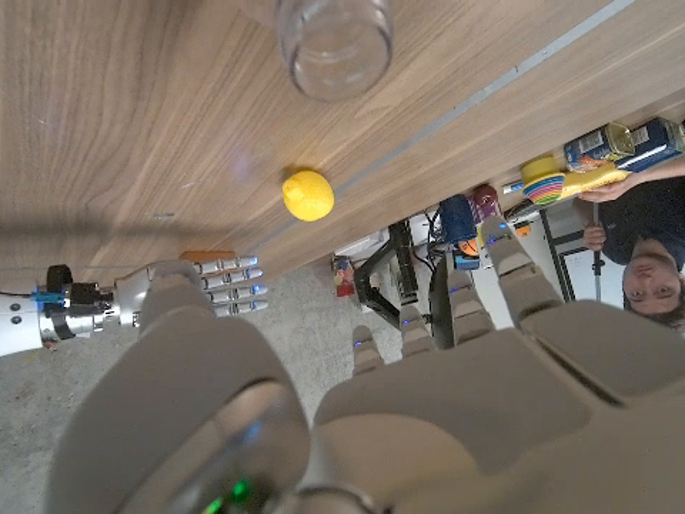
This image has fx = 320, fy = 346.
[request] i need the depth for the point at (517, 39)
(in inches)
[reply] 10.8 inches
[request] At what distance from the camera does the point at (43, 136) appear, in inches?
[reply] 10.9 inches
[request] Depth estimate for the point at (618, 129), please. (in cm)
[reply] 58.8 centimeters
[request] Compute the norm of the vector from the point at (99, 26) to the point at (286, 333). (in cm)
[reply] 103.8 centimeters
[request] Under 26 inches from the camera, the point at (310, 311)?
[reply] no
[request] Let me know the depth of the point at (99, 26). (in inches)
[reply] 7.9 inches
